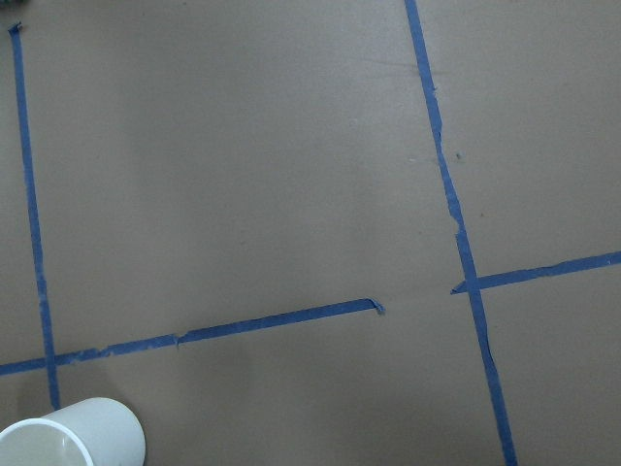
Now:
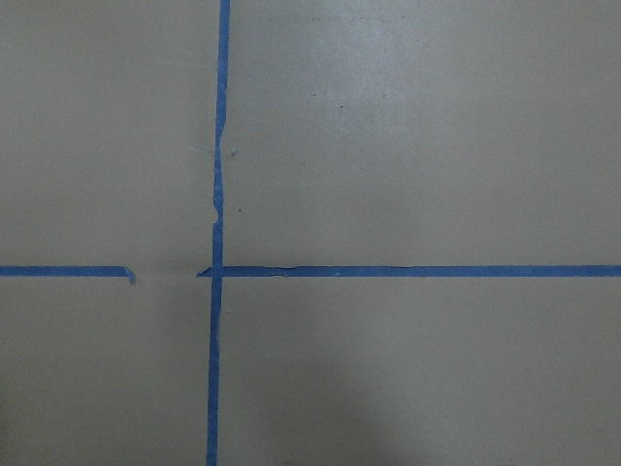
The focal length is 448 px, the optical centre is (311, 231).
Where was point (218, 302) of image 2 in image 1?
[482, 317]
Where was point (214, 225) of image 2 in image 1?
[457, 236]
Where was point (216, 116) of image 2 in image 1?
[430, 121]
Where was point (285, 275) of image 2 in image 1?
[550, 274]
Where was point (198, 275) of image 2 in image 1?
[452, 292]
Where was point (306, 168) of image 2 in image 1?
[543, 156]
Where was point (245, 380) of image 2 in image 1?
[533, 396]
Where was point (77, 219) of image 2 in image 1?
[305, 258]
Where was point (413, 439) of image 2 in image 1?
out of view
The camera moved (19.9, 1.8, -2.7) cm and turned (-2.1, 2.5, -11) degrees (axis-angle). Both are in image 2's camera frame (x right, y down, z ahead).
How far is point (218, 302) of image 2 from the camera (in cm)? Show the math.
Same point in image 1: (482, 317)
Lens distortion: small
Without the rotation = (482, 317) rotated by (2.1, -2.5, 11) degrees = (441, 327)
Parallax in x = 441 − 218 = 223 px
Pixels from centre = 441 − 311 = 130 px
Depth = (focal length × move right − pixels from centre × move ahead) ÷ parallax = (448 × 19.9 − 130 × (-2.7)) ÷ 223 = (8915.2 − (-351)) ÷ 223 = 9266.2 ÷ 223 = 41.6 cm
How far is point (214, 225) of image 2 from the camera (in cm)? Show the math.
Same point in image 1: (457, 236)
Lens distortion: small
Without the rotation = (457, 236) rotated by (2.1, -2.5, 11) degrees = (434, 245)
Parallax in x = 434 − 214 = 220 px
Pixels from centre = 434 − 311 = 123 px
Depth = (focal length × move right − pixels from centre × move ahead) ÷ parallax = (448 × 19.9 − 123 × (-2.7)) ÷ 220 = (8915.2 − (-332.1)) ÷ 220 = 9247.3 ÷ 220 = 42.0 cm
